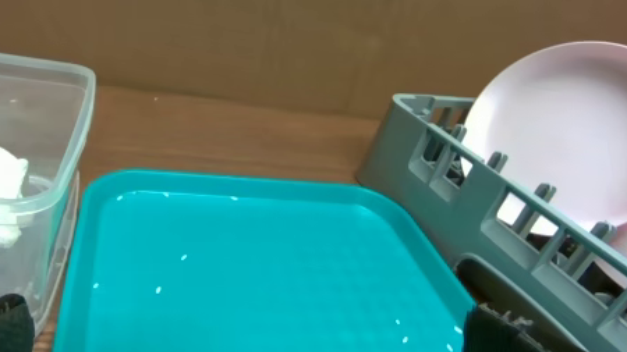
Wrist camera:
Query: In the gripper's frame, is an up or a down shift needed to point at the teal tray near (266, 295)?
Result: To aim directly at the teal tray near (266, 295), the end effector must shift, in its own frame, down.
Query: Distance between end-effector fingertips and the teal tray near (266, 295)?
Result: The gap from the gripper tips to the teal tray near (266, 295) is around 24.3 centimeters.
